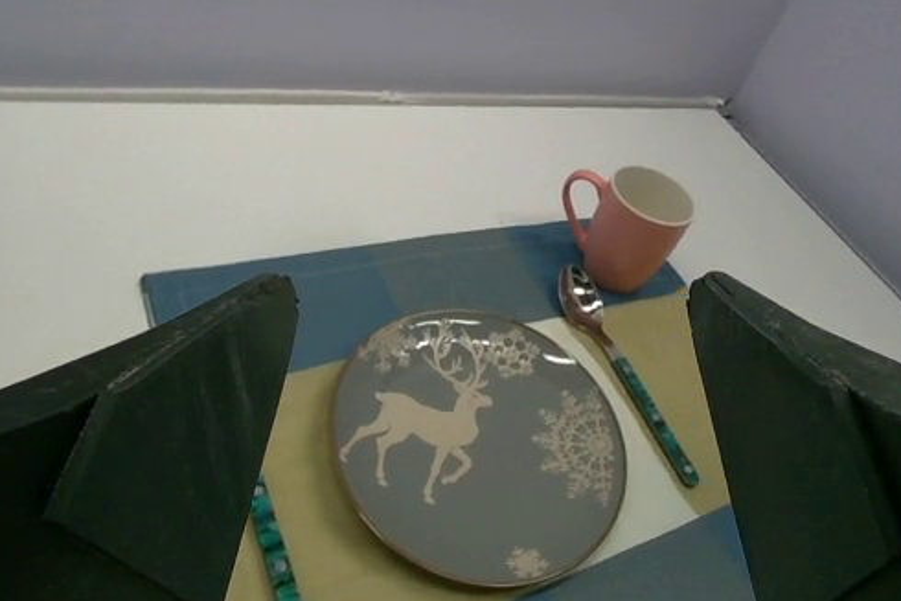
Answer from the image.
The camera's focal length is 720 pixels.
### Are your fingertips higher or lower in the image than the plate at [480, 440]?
In the image, the fingertips appear higher than the plate at [480, 440].

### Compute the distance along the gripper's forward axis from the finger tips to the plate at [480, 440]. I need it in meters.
Close to 0.107 meters.

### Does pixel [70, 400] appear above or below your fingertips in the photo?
In the photo, pixel [70, 400] is below the fingertips.

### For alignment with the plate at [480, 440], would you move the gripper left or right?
Left for the plate at [480, 440].

